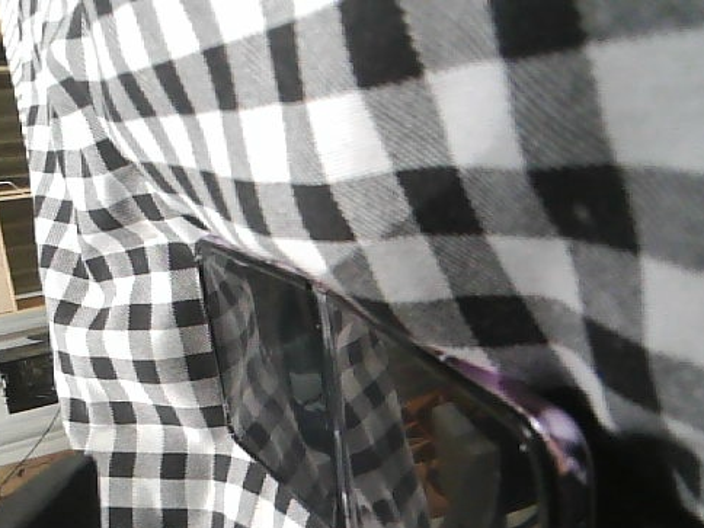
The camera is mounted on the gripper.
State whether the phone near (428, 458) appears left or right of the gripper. right
